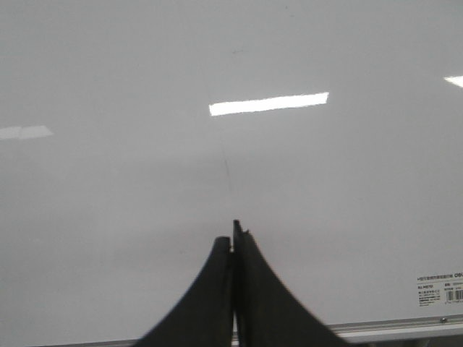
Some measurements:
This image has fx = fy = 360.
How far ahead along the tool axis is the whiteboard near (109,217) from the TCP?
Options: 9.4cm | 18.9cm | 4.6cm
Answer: 18.9cm
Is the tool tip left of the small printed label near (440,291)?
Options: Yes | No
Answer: Yes
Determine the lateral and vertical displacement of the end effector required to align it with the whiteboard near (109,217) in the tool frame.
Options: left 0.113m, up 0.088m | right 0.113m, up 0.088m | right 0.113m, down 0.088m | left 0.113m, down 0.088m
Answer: left 0.113m, down 0.088m
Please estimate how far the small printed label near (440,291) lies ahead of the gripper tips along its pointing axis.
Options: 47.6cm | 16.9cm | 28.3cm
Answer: 16.9cm
